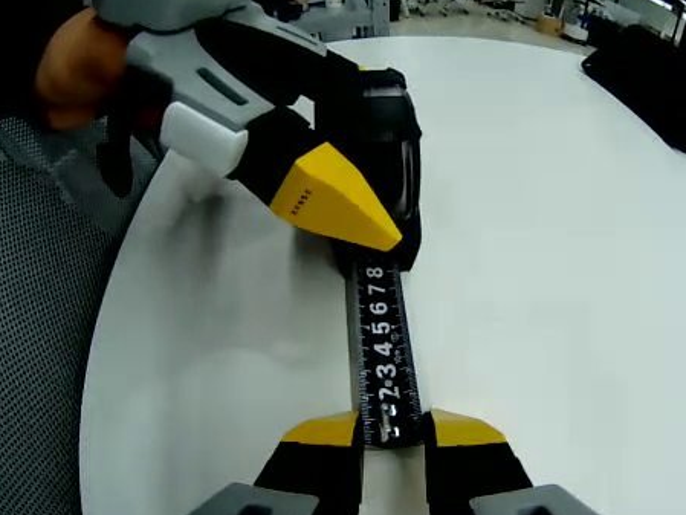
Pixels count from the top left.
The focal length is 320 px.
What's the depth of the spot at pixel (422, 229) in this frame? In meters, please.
0.182 meters.

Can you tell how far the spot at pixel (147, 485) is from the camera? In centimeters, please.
11.0 centimeters.

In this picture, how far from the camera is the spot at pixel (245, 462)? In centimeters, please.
11.8 centimeters.

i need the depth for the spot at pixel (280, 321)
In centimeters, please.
15.8 centimeters.

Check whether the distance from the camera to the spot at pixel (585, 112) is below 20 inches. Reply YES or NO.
YES.

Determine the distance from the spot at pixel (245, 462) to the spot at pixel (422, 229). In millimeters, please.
153 millimeters.

